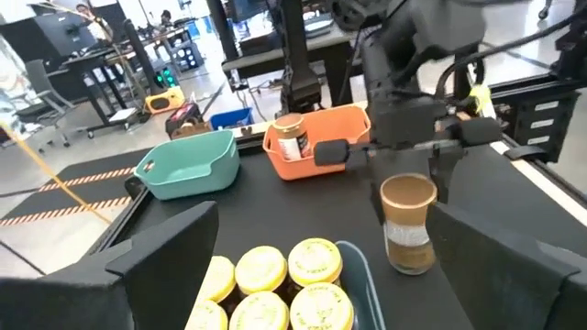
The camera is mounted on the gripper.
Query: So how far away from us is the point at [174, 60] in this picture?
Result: 14.8 ft
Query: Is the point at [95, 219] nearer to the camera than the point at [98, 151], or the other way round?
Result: the point at [95, 219]
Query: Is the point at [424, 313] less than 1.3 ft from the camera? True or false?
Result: true
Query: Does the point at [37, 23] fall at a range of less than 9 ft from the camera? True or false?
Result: false
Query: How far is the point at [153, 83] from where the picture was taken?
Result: 12.8 ft
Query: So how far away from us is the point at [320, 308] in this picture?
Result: 0.8 ft
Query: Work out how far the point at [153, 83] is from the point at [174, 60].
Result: 2.7 ft
